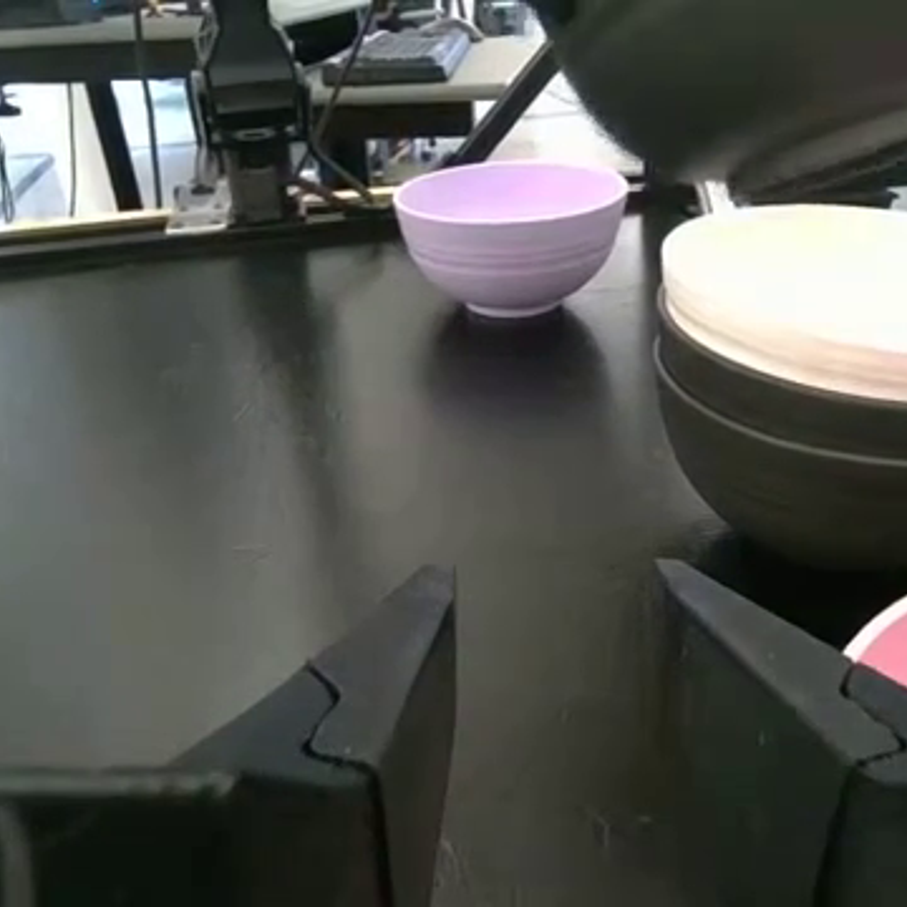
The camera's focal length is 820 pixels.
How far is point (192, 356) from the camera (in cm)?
50.7
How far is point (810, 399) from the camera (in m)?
0.238
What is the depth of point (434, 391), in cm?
45.3
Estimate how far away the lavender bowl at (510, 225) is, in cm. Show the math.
Actual size ≈ 12.8 cm
Opposite edges: (404, 239), (613, 239)
Size in pixels = 613 − 404 = 209 px
Depth = focal length × actual size / size in pixels = 820 × 12.8 / 209 = 50.2 cm
